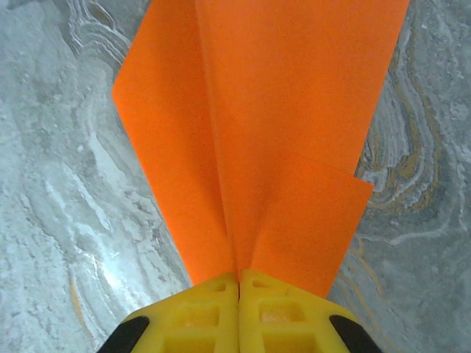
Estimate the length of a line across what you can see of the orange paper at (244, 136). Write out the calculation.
Real size ≈ 9.0 cm
Opposite edges: (124, 125), (361, 147)
Size in pixels = √((361 − 124)² + (147 − 125)²) = 238 px
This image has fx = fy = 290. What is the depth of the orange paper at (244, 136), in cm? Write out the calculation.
Distance from the camera = focal length × real size ÷ size in pixels = 290 × 9.0 ÷ 238 = 11.0 cm
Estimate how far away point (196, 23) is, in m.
0.11
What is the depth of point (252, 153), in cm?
10.4
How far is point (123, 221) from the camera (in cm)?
10.9
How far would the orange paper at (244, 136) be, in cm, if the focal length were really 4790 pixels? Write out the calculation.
Distance from the camera = focal length × real size ÷ size in pixels = 4790 × 9.0 ÷ 238 = 181.1 cm
